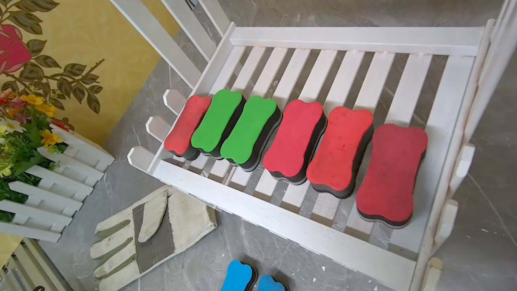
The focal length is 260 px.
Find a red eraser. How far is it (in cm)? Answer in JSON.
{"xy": [384, 200], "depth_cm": 18.3}
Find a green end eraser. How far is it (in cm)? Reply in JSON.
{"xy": [215, 128], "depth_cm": 26.9}
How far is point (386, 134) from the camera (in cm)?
20.0
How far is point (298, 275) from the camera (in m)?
0.338
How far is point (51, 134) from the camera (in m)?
0.463
